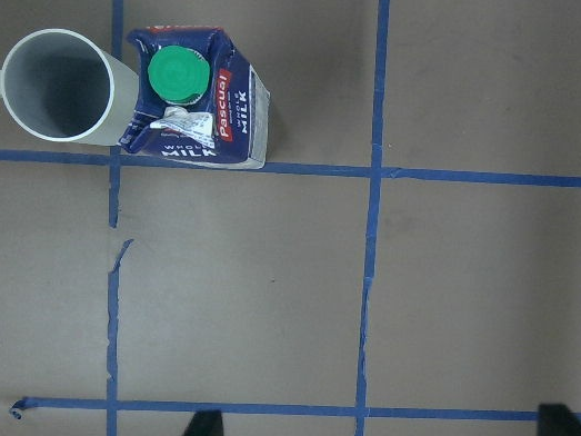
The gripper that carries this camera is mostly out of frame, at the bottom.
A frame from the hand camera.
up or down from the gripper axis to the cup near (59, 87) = Up
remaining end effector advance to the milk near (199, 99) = 6.0 inches
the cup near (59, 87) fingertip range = 17.1 inches
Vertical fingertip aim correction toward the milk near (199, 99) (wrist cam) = Up
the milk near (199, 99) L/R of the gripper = Left
